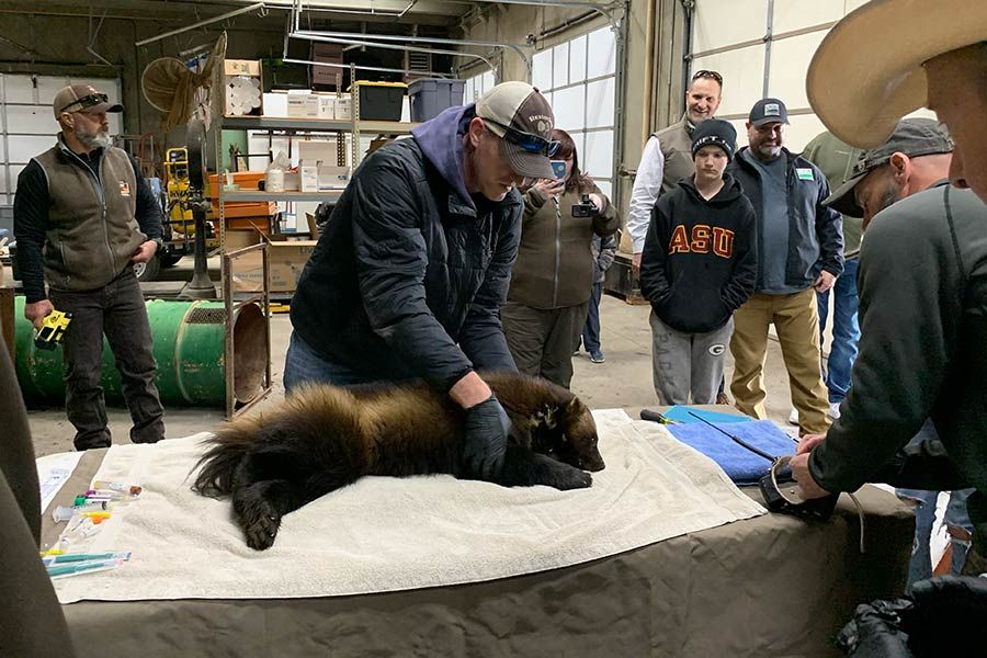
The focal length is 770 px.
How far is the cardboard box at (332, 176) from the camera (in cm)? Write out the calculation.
Edges: (318, 177), (349, 177)
True size ≈ 33.8 cm
Apparent size = 349 - 318 = 31 px
Depth = focal length × true size / apparent size = 770 × 33.8 / 31 = 839.5 cm
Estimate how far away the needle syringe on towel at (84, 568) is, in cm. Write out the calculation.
Edges: (47, 572), (122, 561)
True size ≈ 15.7 cm
Apparent size = √((122 - 47)² + (572 - 561)²) = 76 px
Depth = focal length × true size / apparent size = 770 × 15.7 / 76 = 159.1 cm
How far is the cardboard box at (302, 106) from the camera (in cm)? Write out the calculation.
Edges: (287, 104), (318, 104)
True size ≈ 33.6 cm
Apparent size = 318 - 287 = 31 px
Depth = focal length × true size / apparent size = 770 × 33.6 / 31 = 834.6 cm
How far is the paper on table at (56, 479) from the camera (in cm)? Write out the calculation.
Edges: (83, 452), (41, 508)
True size ≈ 19.1 cm
Apparent size = √((83 - 41)² + (508 - 452)²) = 70 px
Depth = focal length × true size / apparent size = 770 × 19.1 / 70 = 210.1 cm
